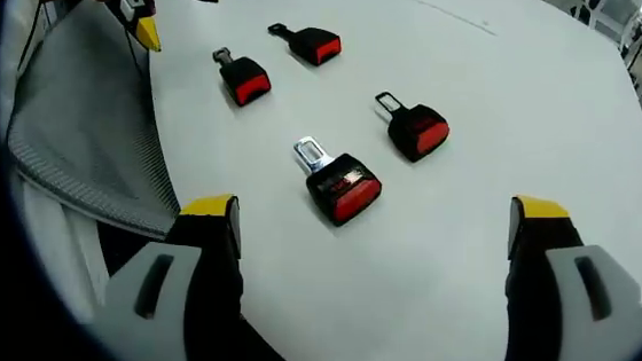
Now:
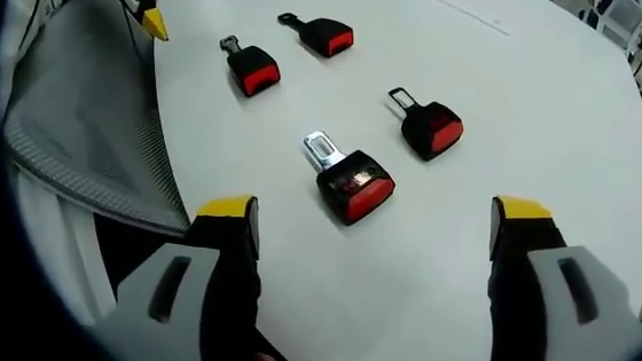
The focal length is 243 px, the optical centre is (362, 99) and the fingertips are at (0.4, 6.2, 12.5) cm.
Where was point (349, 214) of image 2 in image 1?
[337, 215]
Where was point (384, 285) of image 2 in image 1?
[376, 283]
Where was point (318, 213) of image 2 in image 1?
[309, 215]
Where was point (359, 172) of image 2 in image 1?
[346, 174]
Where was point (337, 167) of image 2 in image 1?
[325, 170]
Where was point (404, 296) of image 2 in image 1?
[402, 296]
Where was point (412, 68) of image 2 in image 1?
[400, 71]
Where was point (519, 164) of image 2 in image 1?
[510, 161]
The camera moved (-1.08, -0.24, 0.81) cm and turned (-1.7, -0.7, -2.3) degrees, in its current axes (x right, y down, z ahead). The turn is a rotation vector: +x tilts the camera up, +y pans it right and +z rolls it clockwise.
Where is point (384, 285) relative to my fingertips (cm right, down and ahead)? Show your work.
Same point in image 1: (376, 283)
Lens distortion: too large to triangulate
Depth by eye: about 14.5 cm
Right of the camera: about 1.7 cm
Down from the camera: about 14.3 cm
From the fingertips = (right, down, depth) - fingertips = (1.7, 14.3, 14.5) - (0.4, 6.2, 12.5) = (1.3, 8.1, 2.0) cm
Between the fingers? no
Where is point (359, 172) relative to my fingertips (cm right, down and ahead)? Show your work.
Same point in image 1: (346, 174)
Lens distortion: small
With the camera's turn undone = (346, 174) rotated by (1.7, 0.7, 2.3) degrees = (346, 165)
Parallax in x = 346 - 359 = -13 px
Pixels from centre = 346 - 362 = -16 px
Depth = (focal length * move right - pixels from centre * move ahead) / parallax = (243 * (-1.08) - (-16) * 0.81) / (-13) = (-262.44 - (-12.96)) / (-13) = -249.48 / (-13) = 19.2 cm
Right of the camera: about -0.3 cm
Down from the camera: about 6.0 cm
From the fingertips = (right, down, depth) - fingertips = (-0.3, 6.0, 19.2) - (0.4, 6.2, 12.5) = (-0.7, -0.2, 6.7) cm
Between the fingers? no
